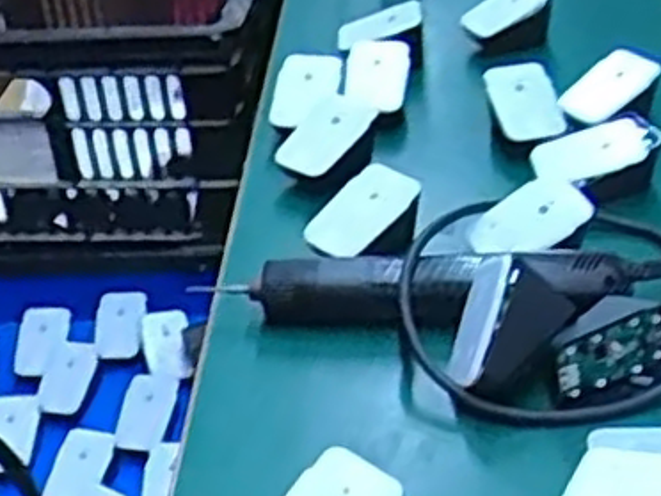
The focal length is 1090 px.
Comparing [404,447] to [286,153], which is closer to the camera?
[404,447]

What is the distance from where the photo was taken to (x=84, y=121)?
966 millimetres

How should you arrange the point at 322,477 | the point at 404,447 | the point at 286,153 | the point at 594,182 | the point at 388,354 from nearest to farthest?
the point at 322,477 → the point at 404,447 → the point at 388,354 → the point at 594,182 → the point at 286,153

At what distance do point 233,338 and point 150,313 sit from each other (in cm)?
41.9

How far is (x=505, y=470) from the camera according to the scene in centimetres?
51.1

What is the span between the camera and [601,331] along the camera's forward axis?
0.53 metres

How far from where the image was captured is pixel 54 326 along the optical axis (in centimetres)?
100.2

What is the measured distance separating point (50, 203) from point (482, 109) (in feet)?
1.73

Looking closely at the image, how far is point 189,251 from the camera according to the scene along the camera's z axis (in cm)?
101.7

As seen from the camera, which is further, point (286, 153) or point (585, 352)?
point (286, 153)

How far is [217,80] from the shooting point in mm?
921

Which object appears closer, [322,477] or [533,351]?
[322,477]

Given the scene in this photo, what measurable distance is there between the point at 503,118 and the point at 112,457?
41.8 centimetres

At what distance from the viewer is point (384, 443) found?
0.53 m

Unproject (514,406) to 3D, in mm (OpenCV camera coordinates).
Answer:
(91, 78, 531)

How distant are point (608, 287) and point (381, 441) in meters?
0.15

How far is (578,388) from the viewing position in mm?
533

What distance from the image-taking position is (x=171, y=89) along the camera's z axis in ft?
3.04

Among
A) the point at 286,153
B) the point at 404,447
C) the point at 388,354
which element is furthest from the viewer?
the point at 286,153

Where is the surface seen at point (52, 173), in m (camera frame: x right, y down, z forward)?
(-0.252, -0.068, 0.997)

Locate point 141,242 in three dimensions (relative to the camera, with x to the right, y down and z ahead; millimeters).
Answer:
(-177, -5, 1022)

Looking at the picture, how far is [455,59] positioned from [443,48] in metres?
0.01
